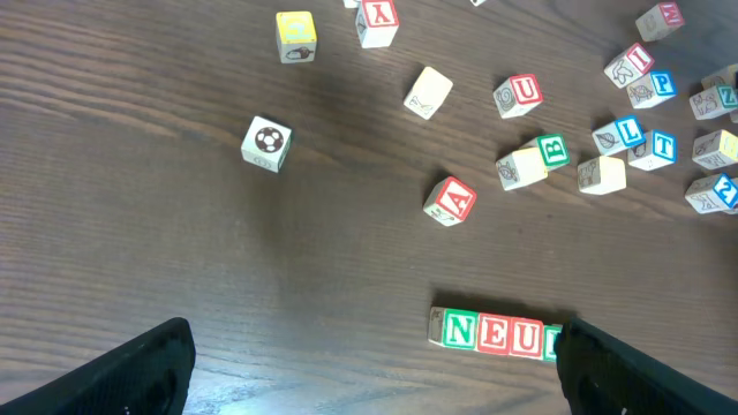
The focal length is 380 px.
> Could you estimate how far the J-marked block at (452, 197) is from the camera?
~31.6cm.
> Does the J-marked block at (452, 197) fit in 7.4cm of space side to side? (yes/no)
Yes.
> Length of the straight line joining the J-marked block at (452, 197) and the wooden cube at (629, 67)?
~27.7cm.
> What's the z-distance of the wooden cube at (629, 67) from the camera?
~40.9cm.
